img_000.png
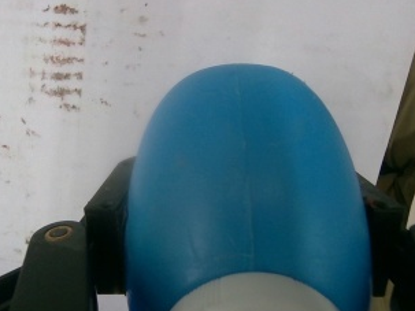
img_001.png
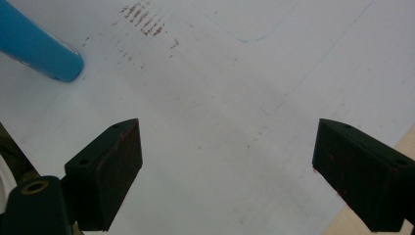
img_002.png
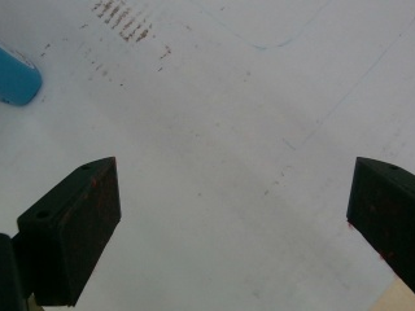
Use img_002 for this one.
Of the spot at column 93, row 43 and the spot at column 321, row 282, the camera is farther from the spot at column 93, row 43.
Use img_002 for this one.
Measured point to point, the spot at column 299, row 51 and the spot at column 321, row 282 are 18.9 centimetres apart.
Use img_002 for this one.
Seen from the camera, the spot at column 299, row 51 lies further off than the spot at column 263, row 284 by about 3.4 centimetres.
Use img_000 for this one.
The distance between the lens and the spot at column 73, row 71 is 21.6 centimetres.
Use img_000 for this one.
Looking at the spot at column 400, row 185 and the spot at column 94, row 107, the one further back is the spot at column 400, row 185.
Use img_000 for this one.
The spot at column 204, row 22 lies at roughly 20.8 centimetres from the camera.
